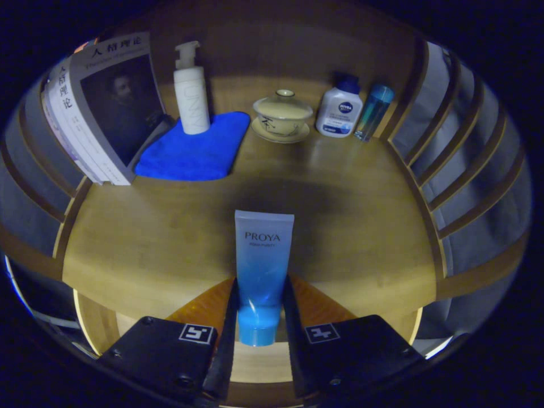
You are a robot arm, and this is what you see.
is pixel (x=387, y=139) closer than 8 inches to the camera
no

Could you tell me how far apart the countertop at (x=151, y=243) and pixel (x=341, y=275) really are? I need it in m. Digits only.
0.207

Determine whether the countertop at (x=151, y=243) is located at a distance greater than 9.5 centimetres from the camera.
yes

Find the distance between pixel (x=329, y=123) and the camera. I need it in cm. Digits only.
25.1

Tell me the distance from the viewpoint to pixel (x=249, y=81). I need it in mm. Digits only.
207

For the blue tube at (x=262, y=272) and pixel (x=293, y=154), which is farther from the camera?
pixel (x=293, y=154)

